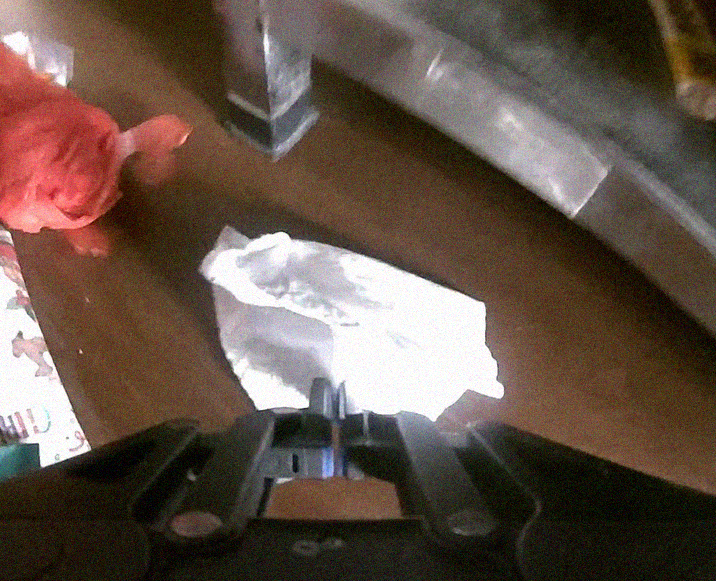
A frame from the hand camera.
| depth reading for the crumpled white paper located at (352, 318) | 14.8cm |
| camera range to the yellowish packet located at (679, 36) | 14.0cm |
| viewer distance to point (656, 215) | 12.8cm |
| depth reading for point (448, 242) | 21.3cm |
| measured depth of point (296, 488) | 17.3cm |
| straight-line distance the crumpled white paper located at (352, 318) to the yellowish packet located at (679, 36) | 18.1cm |
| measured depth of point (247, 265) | 15.6cm |
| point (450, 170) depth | 22.6cm |
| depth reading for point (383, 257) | 20.7cm |
